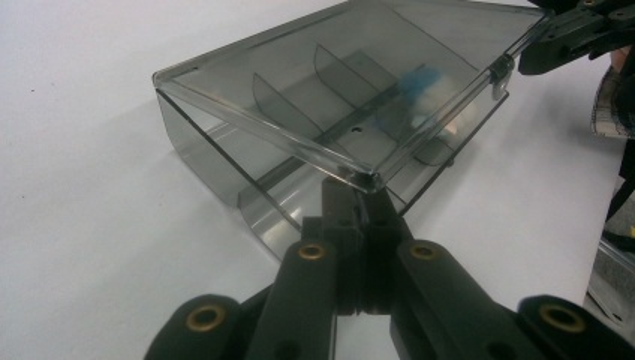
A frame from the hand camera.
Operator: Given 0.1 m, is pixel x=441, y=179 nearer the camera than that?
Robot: nope
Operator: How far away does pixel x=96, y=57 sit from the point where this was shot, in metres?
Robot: 0.207 m
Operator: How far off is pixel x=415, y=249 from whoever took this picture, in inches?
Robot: 2.7 in
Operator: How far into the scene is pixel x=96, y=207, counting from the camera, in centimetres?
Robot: 15.5 cm
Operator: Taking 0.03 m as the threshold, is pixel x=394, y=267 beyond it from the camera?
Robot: yep
